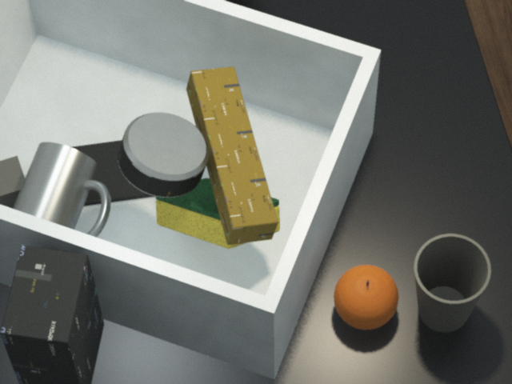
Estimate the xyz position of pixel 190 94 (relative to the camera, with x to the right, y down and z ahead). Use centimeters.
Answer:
(-6.5, -9.8, 174.2)

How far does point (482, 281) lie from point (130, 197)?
0.381 m

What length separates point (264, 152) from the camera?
185.9 centimetres

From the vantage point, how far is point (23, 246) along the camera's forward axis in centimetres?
162.8

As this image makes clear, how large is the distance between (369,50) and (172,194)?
0.242 meters

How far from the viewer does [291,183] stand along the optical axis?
1842 mm

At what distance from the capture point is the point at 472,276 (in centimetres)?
174.0

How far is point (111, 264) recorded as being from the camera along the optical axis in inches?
64.48

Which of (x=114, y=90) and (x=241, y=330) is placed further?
(x=114, y=90)

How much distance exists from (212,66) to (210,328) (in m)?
0.308

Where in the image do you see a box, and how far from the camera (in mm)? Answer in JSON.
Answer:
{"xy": [232, 156], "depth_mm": 1687}

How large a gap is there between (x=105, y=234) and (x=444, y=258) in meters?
0.354

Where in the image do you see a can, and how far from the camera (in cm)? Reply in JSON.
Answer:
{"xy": [163, 154], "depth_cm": 167.1}

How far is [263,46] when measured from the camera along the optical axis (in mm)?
1769

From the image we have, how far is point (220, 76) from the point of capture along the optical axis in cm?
173.3

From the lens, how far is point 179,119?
1.704 meters

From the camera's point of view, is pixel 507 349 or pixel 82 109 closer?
pixel 507 349

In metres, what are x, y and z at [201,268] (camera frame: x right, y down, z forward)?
(-0.056, 0.079, 1.799)
